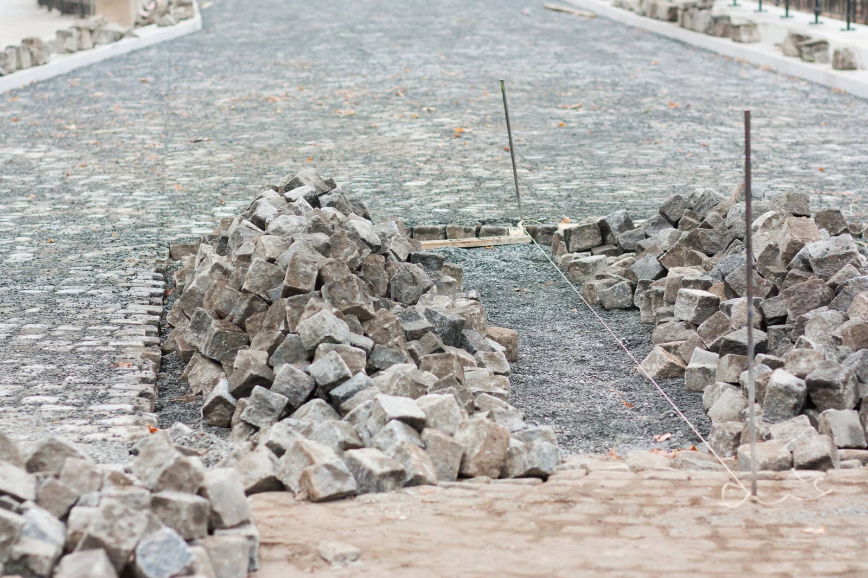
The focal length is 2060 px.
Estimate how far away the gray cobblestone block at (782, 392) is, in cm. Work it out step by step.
Edge pixels: (777, 368), (777, 423)
Actual size ≈ 25.8 cm
Size in the image = 423 − 368 = 55 px
Distance from the camera = focal length × actual size / size in the image = 2060 × 25.8 / 55 = 966.3 cm
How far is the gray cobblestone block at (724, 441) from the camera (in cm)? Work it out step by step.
Edge pixels: (726, 422), (726, 457)
Actual size ≈ 16.4 cm
Size in the image = 457 − 422 = 35 px
Distance from the camera = focal length × actual size / size in the image = 2060 × 16.4 / 35 = 965.3 cm
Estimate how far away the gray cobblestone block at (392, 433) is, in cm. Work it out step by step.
Edge pixels: (368, 445), (421, 439)
Actual size ≈ 21.7 cm
Size in the image = √((421 − 368)² + (445 − 439)²) = 53 px
Distance from the camera = focal length × actual size / size in the image = 2060 × 21.7 / 53 = 843.4 cm
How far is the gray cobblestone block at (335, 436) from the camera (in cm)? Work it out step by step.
Edge pixels: (317, 425), (362, 446)
Actual size ≈ 20.1 cm
Size in the image = √((362 − 317)² + (446 − 425)²) = 50 px
Distance from the camera = focal length × actual size / size in the image = 2060 × 20.1 / 50 = 828.1 cm
